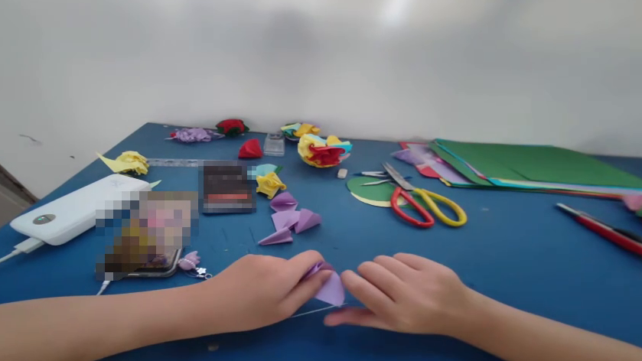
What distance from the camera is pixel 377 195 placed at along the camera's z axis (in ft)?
1.426

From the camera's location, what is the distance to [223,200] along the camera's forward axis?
0.336 metres

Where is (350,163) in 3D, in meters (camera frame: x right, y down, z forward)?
(0.055, -0.043, 0.521)

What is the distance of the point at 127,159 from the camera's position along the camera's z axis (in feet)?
1.121

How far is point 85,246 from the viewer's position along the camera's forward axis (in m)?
0.209

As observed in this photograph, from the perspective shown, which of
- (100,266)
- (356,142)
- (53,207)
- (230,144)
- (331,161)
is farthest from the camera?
(356,142)

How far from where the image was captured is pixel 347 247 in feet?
1.015

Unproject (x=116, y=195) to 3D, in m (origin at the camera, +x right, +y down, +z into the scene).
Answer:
(-0.268, 0.024, 0.271)

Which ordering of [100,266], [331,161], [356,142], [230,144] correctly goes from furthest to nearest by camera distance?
[356,142]
[230,144]
[331,161]
[100,266]

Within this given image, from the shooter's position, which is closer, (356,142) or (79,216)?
(79,216)

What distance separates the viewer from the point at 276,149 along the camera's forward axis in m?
0.533

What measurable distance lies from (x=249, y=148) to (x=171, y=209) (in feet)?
0.757

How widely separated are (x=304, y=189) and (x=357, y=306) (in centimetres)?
26.0

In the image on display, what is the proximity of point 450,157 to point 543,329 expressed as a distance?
1.613 ft

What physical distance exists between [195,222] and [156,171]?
180mm

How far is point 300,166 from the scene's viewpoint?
487 millimetres

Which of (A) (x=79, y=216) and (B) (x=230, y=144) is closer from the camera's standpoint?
(A) (x=79, y=216)

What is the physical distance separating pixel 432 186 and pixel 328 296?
0.378m

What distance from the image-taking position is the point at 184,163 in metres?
0.427

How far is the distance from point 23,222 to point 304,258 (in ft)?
1.038

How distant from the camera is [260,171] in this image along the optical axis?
1.290 feet

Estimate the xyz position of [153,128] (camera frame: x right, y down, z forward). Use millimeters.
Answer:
(-404, -172, 542)
